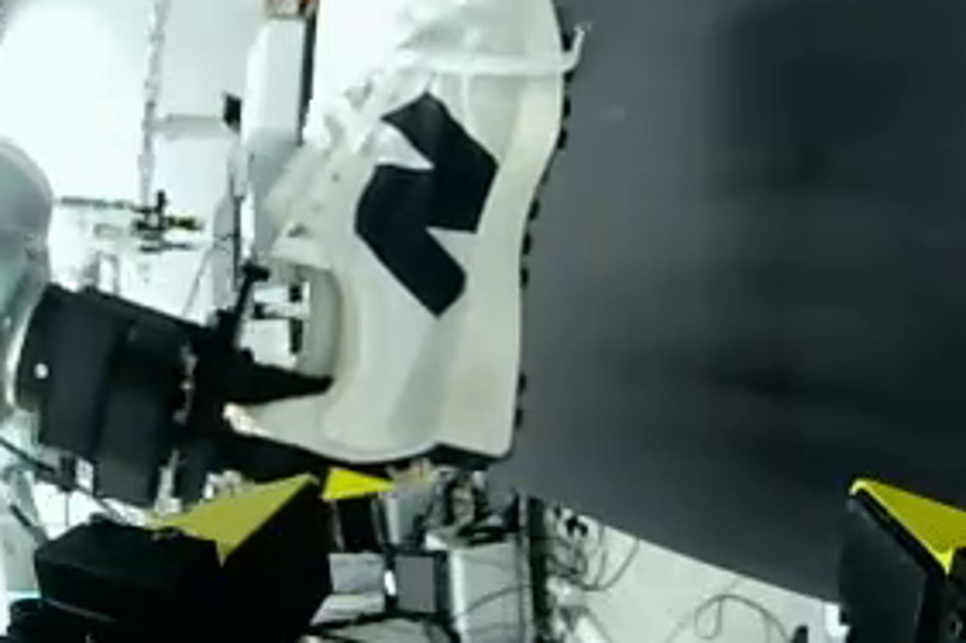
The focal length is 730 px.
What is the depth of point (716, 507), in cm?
49.0
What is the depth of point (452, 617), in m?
1.960
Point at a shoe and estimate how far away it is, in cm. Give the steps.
Location: (403, 197)
Opposite edges: (289, 168), (530, 208)
Size in pixels = sqrt((530 - 289)^2 + (208 - 168)^2) = 244 px
Actual size ≈ 11.7 cm
Depth = focal length * actual size / size in pixels = 730 * 11.7 / 244 = 35.0 cm
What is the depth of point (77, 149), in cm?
371.7
